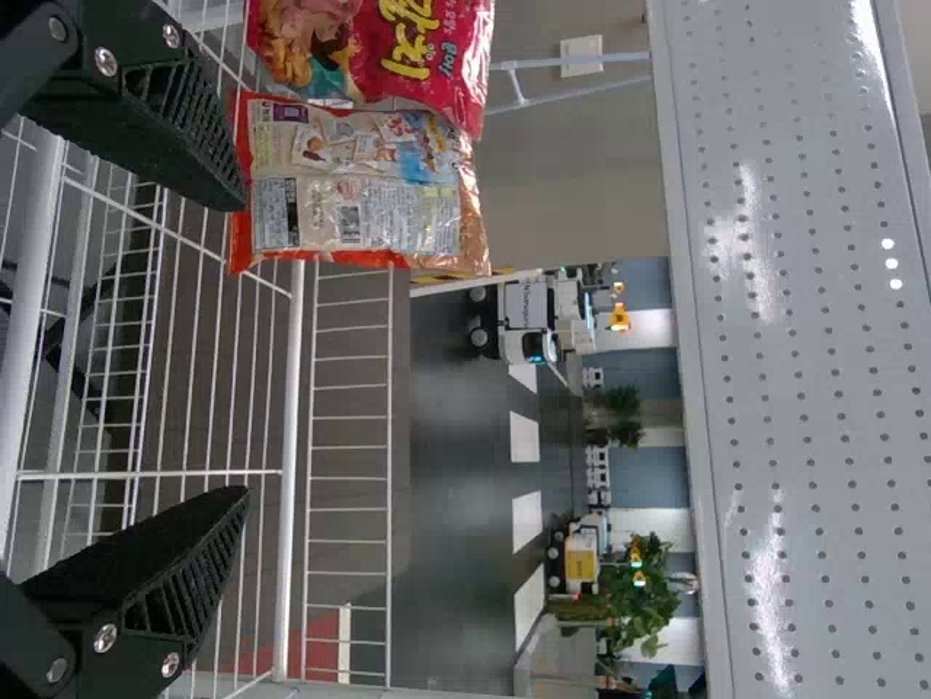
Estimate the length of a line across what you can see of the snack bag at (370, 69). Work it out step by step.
True span ≈ 19.5 cm
Opposite edges: (269, 69), (488, 69)
Span in the image = 488 - 269 = 219 px
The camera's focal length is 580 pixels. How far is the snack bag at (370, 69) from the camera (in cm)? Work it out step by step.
Distance = focal length × true span / span in the image = 580 × 19.5 / 219 = 51.6 cm
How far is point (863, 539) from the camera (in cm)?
39.6
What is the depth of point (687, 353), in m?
0.447
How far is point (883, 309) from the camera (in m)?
0.423
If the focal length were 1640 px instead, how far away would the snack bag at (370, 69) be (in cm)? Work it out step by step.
Distance = focal length × true span / span in the image = 1640 × 19.5 / 219 = 146.0 cm
